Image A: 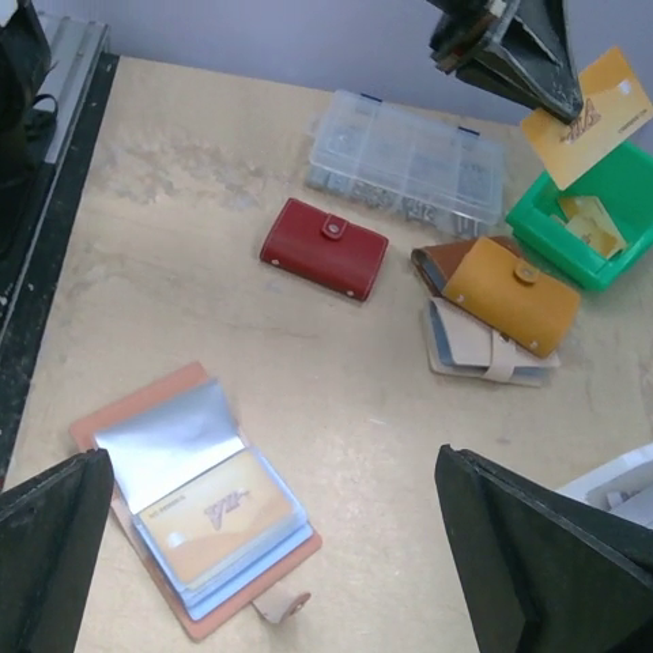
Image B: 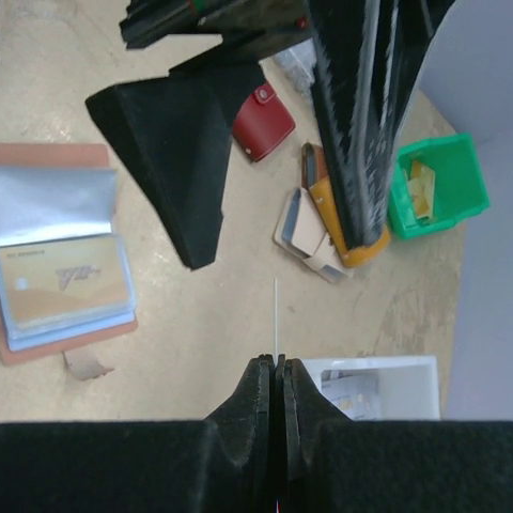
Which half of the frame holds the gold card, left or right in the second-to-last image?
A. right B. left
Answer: A.
